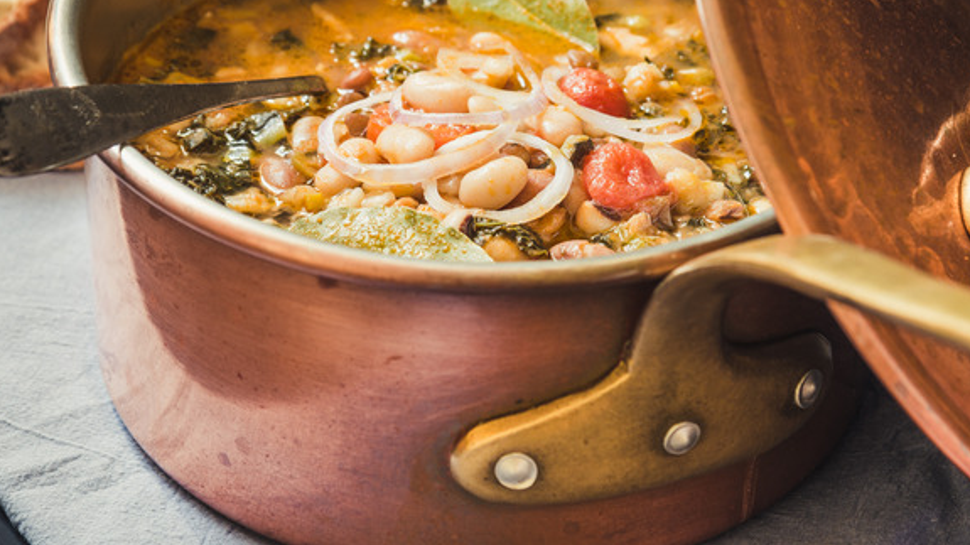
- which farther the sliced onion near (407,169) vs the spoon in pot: the sliced onion
